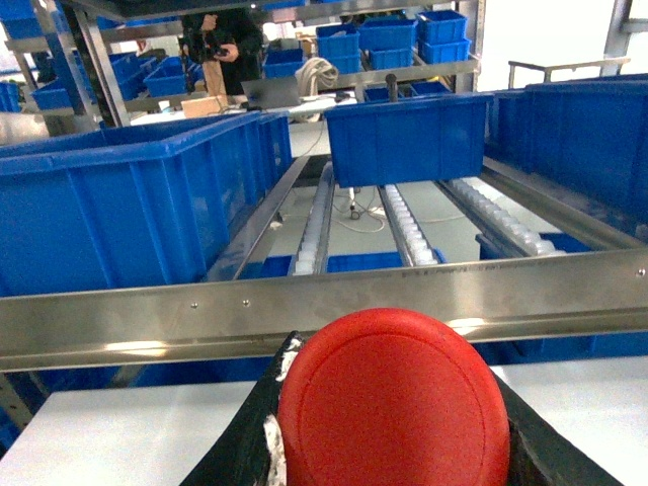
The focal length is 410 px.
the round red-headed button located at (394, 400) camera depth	6.7cm
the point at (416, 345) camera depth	6.9cm
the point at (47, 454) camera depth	49.5cm
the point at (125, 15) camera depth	100.5cm
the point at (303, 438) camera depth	6.9cm
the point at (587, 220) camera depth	53.4cm
